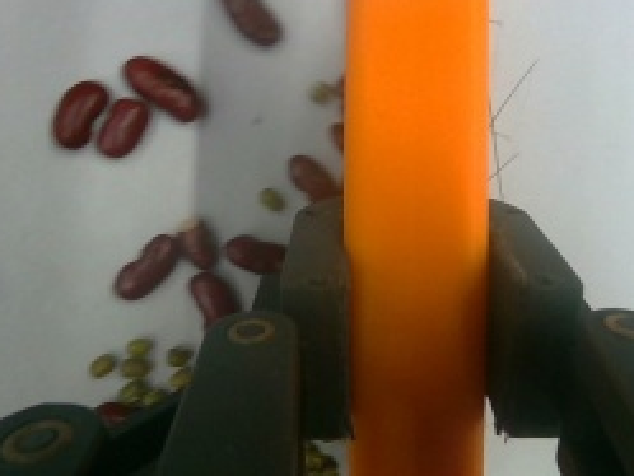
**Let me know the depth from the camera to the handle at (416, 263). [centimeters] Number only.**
7.1

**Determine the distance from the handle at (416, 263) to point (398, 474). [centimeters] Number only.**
2.9

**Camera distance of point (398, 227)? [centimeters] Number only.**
7.1

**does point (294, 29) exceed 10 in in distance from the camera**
no

